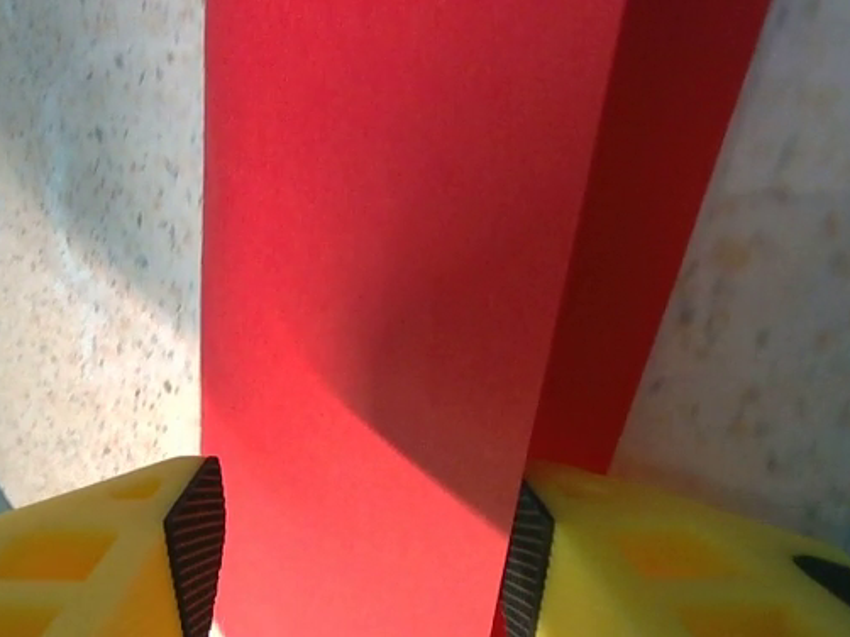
Say how the jaws should travel, in their own frame, to arrive at the red paper at (417, 0). Answer: 7 mm right; 63 mm up; 18 mm forward
